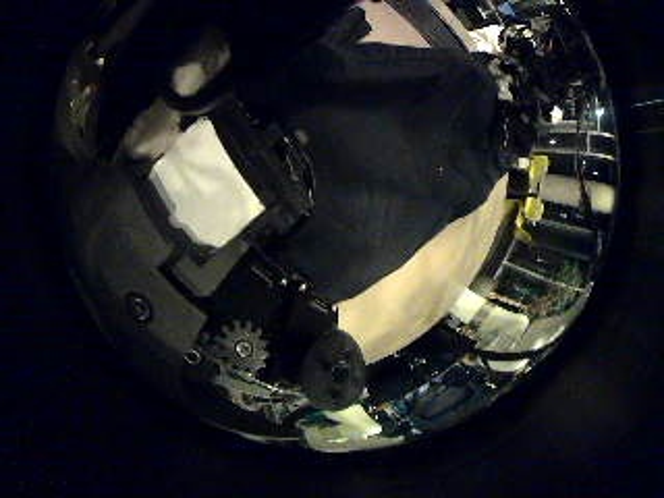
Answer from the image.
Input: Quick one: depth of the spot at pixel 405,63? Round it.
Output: 12 cm
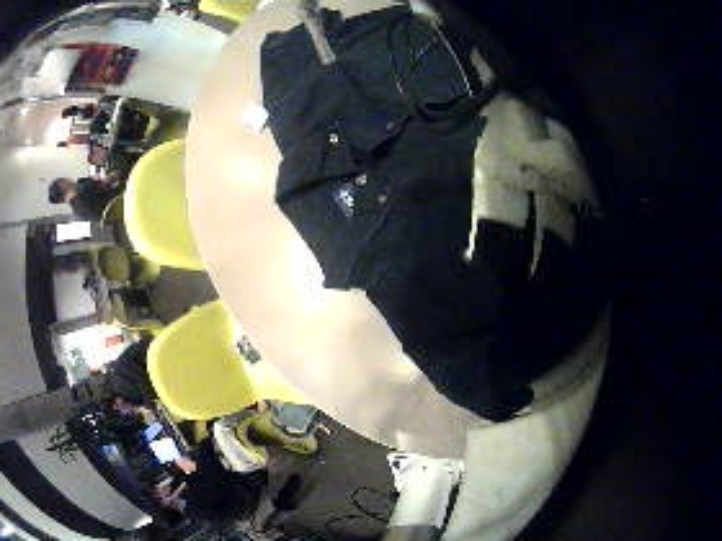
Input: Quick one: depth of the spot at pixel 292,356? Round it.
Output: 23 cm
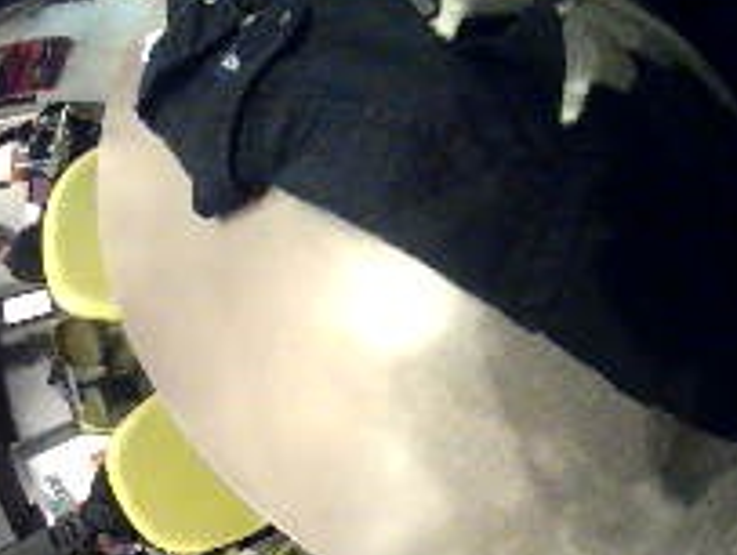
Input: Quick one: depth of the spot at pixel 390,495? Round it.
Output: 9 cm
